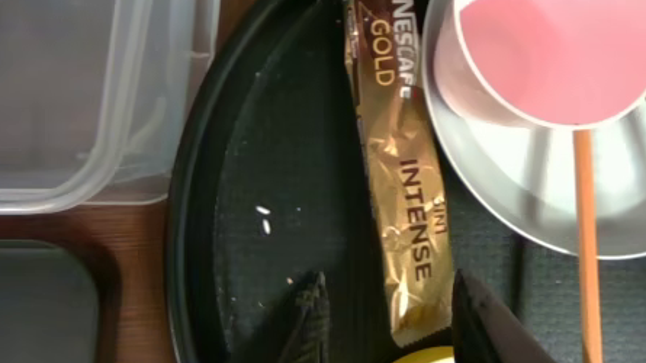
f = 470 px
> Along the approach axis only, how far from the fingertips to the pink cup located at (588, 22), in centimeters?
11
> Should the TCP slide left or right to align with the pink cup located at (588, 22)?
right
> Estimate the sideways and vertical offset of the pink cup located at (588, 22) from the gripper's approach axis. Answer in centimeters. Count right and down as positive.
[8, -3]
